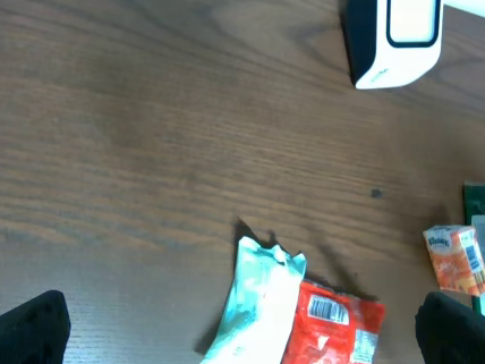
offset from gripper axis to the red snack bag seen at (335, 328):
right: 0.095 m / down: 0.216 m
the red snack bag camera range:
0.361 m
